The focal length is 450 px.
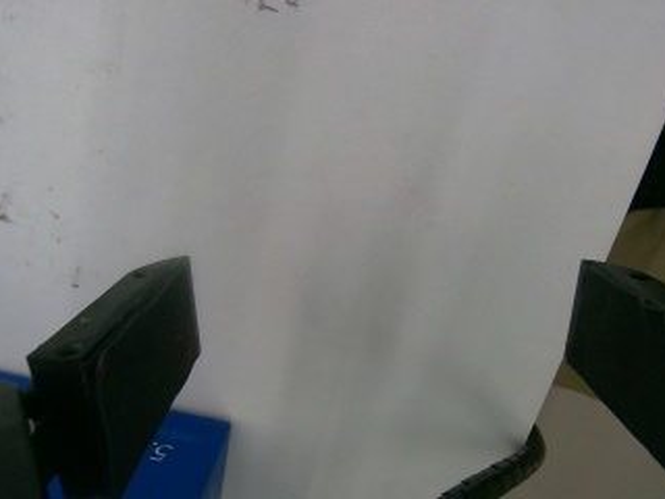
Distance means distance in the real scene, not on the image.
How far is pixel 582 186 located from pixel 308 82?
12.0 cm

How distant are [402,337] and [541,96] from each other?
0.116 meters

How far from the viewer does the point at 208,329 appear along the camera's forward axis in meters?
0.207

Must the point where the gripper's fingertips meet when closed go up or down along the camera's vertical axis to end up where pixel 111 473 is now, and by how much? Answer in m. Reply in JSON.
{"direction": "down", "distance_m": 0.024}

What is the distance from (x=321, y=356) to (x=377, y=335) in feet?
0.091

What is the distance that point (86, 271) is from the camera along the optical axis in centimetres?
20.1

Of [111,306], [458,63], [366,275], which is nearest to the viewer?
[111,306]

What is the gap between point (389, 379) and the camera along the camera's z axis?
211 mm

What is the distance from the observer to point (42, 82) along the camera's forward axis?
181 millimetres

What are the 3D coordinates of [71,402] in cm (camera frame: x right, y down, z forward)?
(-3.5, 2.0, 6.0)

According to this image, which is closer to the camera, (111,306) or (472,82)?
(111,306)

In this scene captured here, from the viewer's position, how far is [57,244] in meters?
0.199

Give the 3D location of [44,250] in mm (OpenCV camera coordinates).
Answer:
(-127, 0, 200)

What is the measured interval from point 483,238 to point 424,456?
0.113 metres

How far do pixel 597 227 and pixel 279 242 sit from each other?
136mm

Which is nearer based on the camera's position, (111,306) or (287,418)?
(111,306)

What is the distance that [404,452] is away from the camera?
8.72 inches

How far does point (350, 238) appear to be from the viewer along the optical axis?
0.194m

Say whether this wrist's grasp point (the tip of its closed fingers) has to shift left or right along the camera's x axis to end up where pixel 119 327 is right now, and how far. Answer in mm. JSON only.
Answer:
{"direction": "left", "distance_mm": 43}

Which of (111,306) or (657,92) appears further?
(657,92)

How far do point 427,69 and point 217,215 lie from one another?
10.4 centimetres

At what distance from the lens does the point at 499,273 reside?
19.6 cm

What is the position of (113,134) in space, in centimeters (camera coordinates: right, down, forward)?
(-9.0, -4.7, 18.5)

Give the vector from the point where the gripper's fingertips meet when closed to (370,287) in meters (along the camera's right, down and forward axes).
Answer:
(0.006, 0.009, 0.086)

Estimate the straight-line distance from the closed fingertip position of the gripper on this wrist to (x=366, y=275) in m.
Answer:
0.085

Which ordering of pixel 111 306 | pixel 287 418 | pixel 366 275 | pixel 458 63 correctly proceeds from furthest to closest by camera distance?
pixel 287 418, pixel 366 275, pixel 458 63, pixel 111 306

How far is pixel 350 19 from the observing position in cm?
17.1
